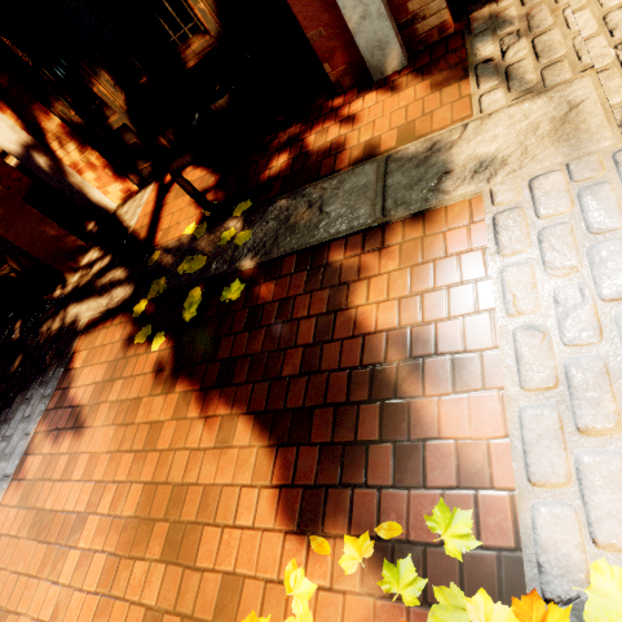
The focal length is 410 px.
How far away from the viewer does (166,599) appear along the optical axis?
200 centimetres

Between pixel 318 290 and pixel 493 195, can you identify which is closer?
pixel 493 195

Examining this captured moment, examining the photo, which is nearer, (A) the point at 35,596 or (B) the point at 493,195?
(B) the point at 493,195

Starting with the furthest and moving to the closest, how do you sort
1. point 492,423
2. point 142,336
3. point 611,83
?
point 142,336 > point 611,83 > point 492,423

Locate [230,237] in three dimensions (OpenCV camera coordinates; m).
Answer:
(-0.66, -0.60, 3.45)

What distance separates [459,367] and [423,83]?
7.80ft

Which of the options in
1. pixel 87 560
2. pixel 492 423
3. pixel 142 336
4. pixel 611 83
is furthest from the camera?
pixel 142 336

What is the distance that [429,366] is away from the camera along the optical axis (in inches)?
73.7

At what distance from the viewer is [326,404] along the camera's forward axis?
82.1 inches

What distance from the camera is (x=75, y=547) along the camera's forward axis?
2.56 m

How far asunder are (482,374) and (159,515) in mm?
1887

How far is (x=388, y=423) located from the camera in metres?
1.84

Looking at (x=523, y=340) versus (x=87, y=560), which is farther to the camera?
(x=87, y=560)

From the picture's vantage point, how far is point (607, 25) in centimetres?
236

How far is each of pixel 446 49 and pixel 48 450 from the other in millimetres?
4413

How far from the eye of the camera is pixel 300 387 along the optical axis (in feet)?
7.31

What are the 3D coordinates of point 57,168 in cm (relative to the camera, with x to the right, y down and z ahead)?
(-296, -166, 497)

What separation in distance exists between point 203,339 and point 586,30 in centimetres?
307

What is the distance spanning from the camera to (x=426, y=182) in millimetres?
2503

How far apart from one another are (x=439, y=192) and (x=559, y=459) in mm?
1574

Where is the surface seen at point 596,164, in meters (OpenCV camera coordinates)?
(1.35, -0.69, 1.92)

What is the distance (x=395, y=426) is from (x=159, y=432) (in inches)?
64.1

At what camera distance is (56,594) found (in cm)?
243
